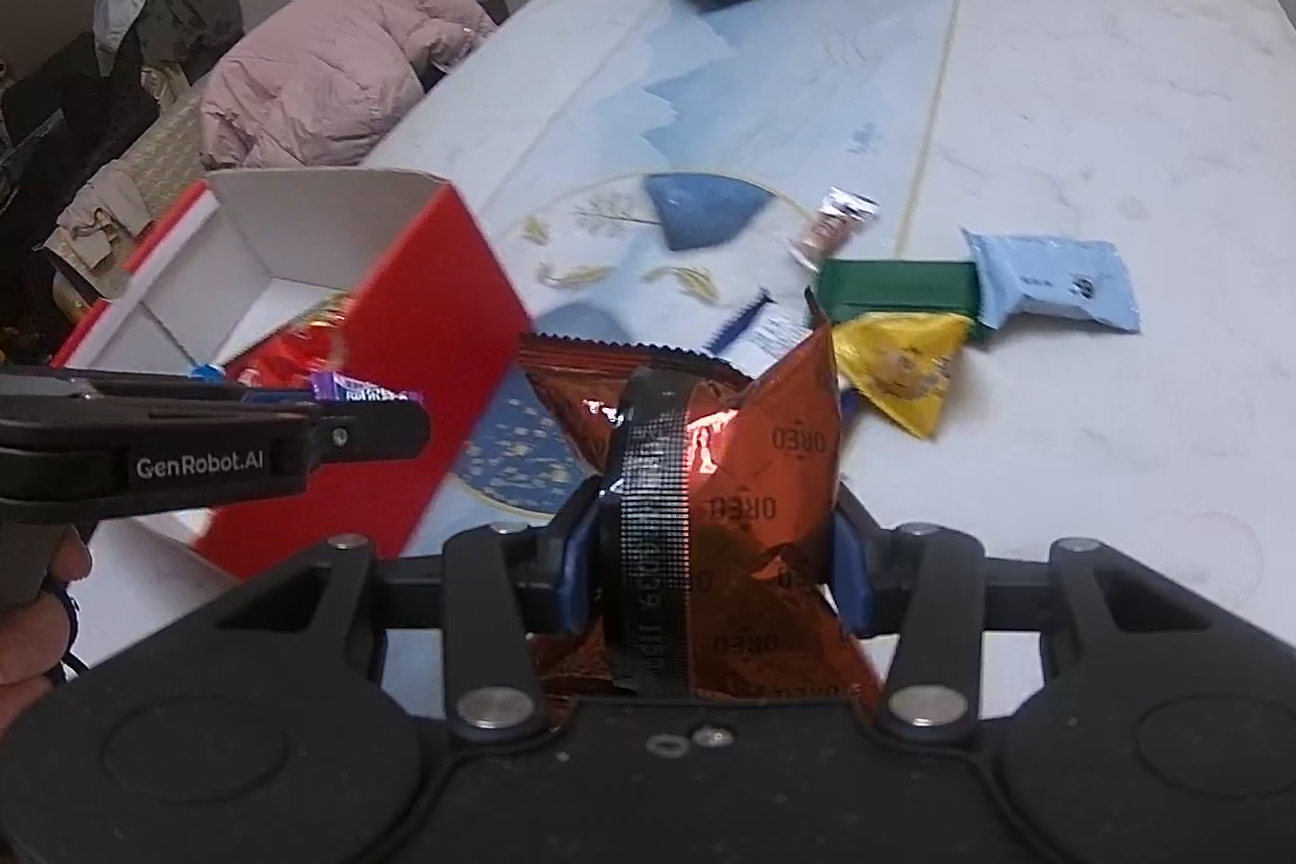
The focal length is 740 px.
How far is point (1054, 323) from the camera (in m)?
0.332
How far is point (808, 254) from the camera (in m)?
0.391
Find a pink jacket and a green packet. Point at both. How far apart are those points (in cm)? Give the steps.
Pink jacket: pixel (322, 79), depth ≈ 97.2 cm
Green packet: pixel (853, 288), depth ≈ 36.4 cm
Offset in the image plane ≈ 77.0 cm
Depth offset = 97.2 − 36.4 = 60.8 cm
Straight-line distance = √(offset in the image plane² + depth offset²) = √(77.0² + 60.8²) = 98.1 cm
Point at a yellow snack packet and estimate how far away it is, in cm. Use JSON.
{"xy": [897, 359], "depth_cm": 29.7}
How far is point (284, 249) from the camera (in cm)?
46.6
